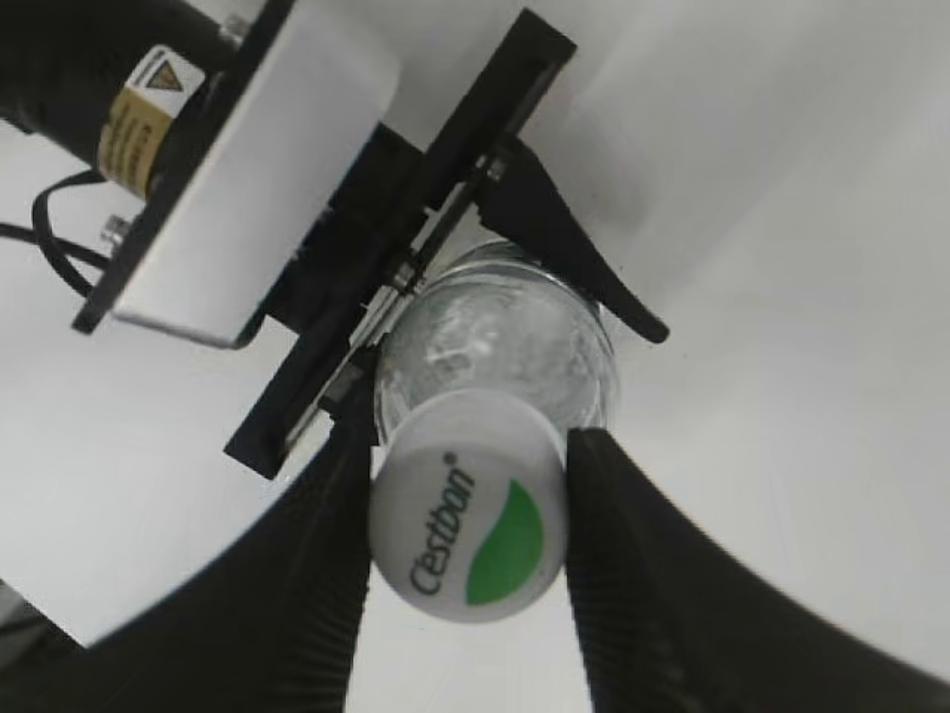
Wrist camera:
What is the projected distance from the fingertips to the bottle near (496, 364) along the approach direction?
Looks like 34 millimeters.
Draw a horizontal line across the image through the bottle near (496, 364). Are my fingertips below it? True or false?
True.
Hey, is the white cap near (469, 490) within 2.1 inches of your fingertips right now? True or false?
True.
